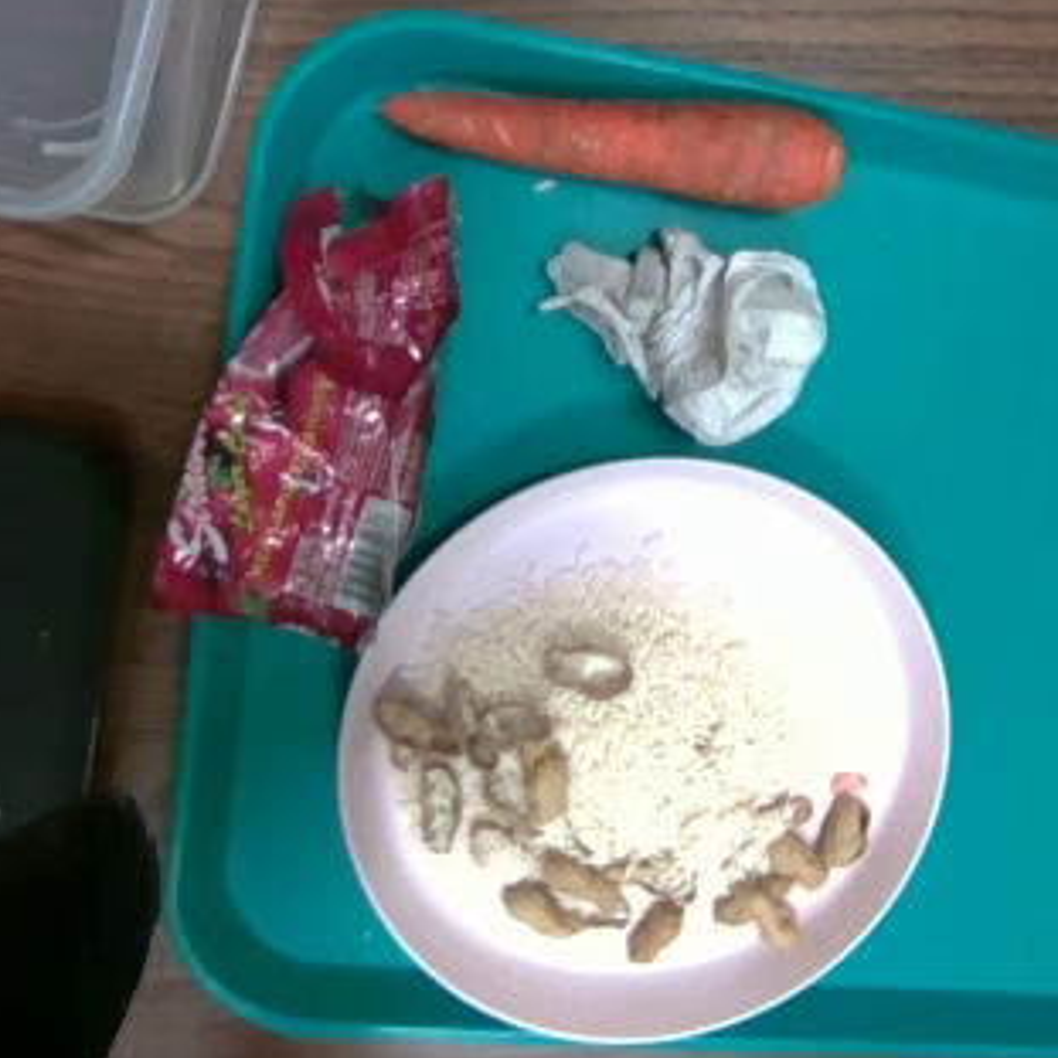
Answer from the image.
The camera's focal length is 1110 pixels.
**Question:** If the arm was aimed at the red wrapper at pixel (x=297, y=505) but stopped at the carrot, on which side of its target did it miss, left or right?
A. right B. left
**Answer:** A

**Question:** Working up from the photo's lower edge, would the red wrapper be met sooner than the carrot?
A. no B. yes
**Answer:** B

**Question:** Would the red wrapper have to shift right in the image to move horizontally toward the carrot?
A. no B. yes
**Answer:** B

